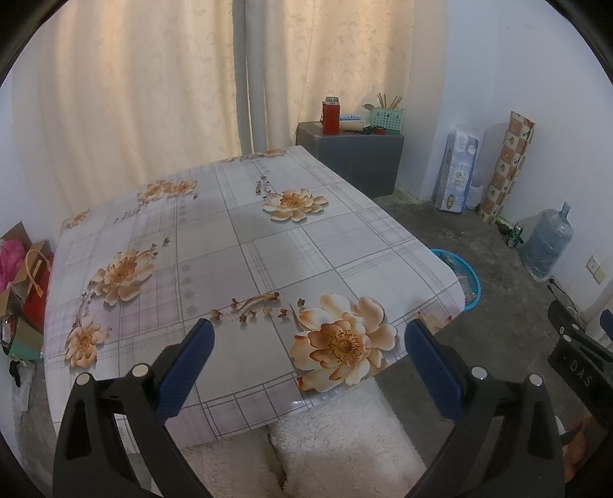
In this image, the depth of the spot at pixel (405, 377) is roughly 625 millimeters.
The distance between the lens and the flowered tablecloth at (245, 253) is 327 millimeters.
Going straight from the flowered tablecloth at (245, 253) to the spot at pixel (390, 332) covers 218 millimeters.
The spot at pixel (251, 278) has a depth from the camera of 294 millimeters.
Depth comparison of the spot at pixel (399, 66) and the spot at pixel (178, 386): the farther is the spot at pixel (399, 66).
Looking through the camera, the spot at pixel (288, 399) is about 191 millimeters away.
Of the spot at pixel (390, 332) and the spot at pixel (355, 158), the camera is closer to the spot at pixel (390, 332).
